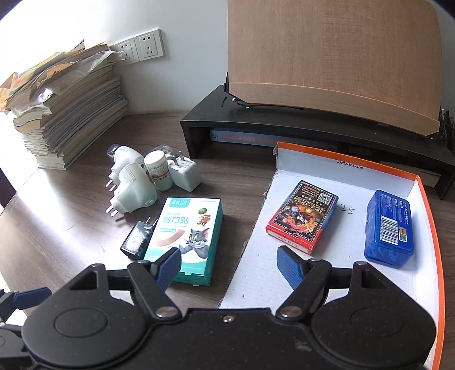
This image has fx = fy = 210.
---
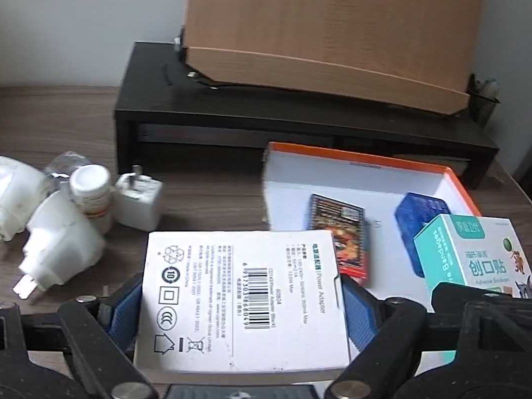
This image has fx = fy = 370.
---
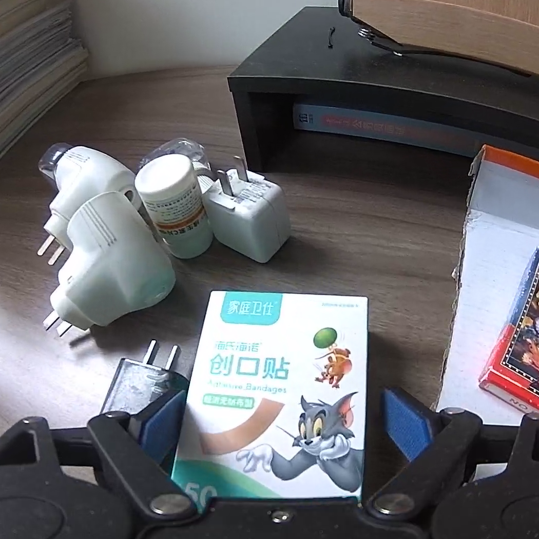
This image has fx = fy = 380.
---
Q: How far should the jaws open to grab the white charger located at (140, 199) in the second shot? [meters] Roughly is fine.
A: 0.04 metres
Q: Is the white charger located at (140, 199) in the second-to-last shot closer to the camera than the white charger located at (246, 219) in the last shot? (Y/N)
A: N
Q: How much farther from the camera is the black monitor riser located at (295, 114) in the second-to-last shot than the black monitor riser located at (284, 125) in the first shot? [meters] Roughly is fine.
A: 0.09 metres
